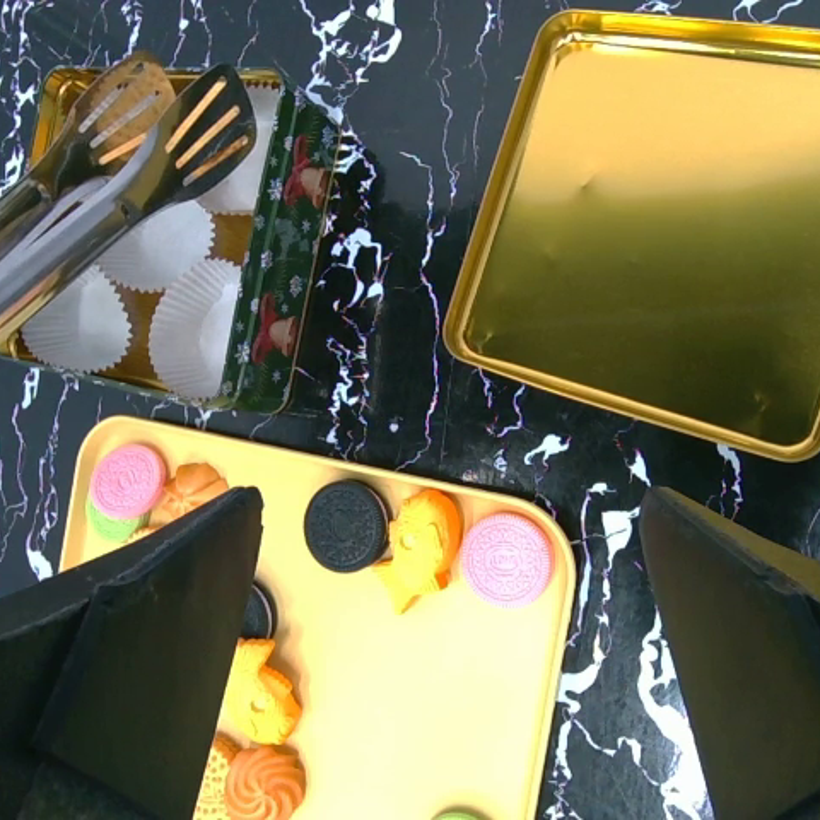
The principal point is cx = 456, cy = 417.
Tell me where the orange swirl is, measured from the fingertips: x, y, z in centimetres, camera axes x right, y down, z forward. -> [-9.5, 16.7, 18.7]
